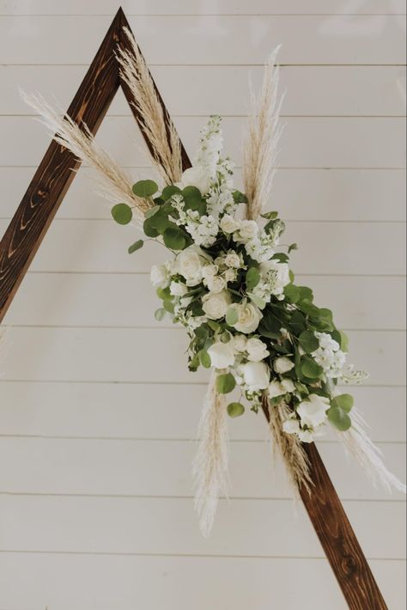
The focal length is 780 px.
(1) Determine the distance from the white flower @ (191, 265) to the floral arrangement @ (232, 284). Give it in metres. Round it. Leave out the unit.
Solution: 0.1
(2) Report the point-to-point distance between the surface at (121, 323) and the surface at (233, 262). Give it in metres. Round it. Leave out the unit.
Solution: 0.5
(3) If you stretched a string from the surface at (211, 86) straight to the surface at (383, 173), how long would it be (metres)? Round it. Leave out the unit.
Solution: 0.4
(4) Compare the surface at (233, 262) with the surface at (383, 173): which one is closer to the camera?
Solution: surface at (233, 262)
